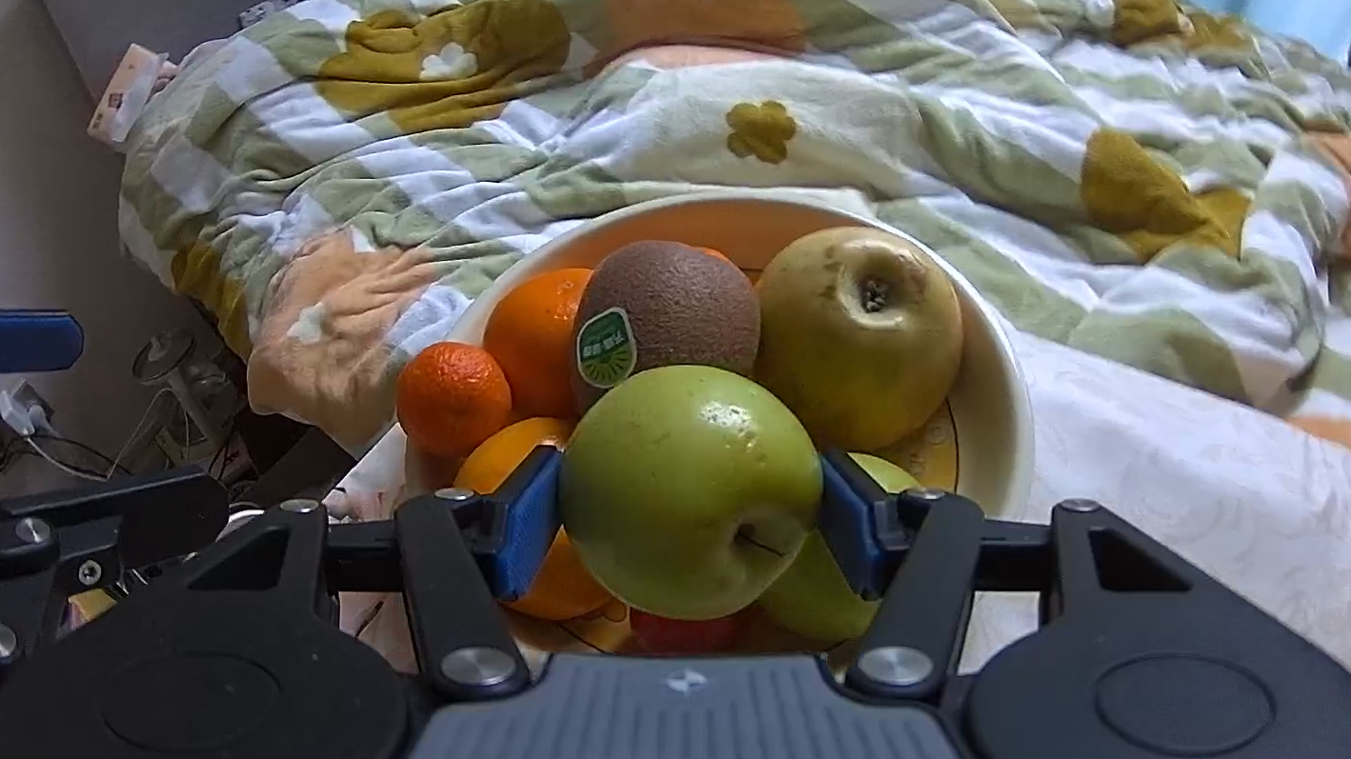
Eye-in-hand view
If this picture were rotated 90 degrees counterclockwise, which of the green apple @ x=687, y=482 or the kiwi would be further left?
The kiwi.
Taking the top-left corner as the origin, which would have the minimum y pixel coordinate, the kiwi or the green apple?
The kiwi.
